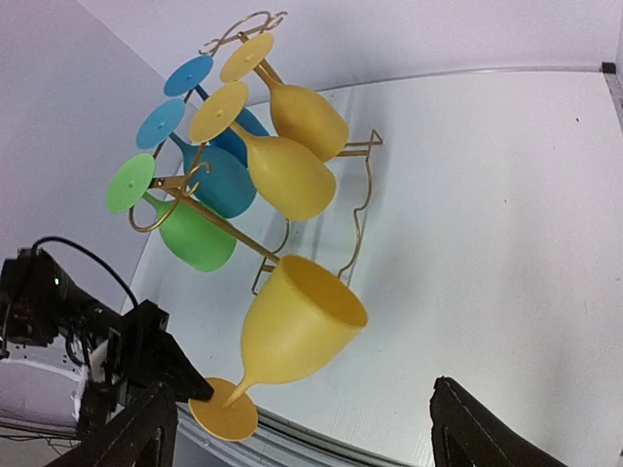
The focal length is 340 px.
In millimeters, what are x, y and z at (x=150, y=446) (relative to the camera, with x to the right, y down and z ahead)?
(-43, 59, 74)

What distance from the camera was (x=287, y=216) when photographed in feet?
1.303

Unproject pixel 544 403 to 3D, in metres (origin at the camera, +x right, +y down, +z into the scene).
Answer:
(0.307, 0.217, 0.314)

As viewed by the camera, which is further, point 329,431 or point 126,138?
point 126,138

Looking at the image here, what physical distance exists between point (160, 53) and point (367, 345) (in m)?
0.896

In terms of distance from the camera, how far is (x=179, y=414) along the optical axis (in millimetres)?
561

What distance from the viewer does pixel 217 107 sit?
0.296 m

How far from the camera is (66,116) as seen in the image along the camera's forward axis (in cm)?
65.9

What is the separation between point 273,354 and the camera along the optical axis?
0.787 feet

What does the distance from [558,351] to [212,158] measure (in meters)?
0.517

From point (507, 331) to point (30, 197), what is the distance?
3.184ft

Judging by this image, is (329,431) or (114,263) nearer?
(329,431)

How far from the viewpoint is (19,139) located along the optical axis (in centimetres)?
56.5

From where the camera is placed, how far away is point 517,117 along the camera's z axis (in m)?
0.484

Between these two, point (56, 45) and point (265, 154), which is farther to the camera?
point (56, 45)

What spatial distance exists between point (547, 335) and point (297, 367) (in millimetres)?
343

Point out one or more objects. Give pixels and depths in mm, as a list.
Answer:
- rack [369, 179]: 581 mm

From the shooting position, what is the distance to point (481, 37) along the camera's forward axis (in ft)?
1.687
